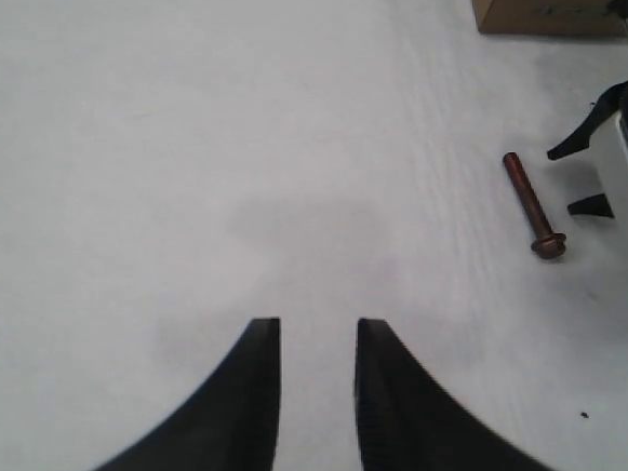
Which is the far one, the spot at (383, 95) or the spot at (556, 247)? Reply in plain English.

I think the spot at (383, 95).

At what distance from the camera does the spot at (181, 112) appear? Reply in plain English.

Approximately 14.9 in.

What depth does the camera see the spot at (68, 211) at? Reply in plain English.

About 13.3 in.

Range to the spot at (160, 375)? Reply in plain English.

The spot at (160, 375) sits about 11.7 in away.

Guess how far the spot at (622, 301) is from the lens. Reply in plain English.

Depth: 13.3 in.

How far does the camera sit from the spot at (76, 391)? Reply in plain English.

Around 11.5 in.

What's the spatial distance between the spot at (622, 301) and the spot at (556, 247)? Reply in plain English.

It comes to 2.1 in.

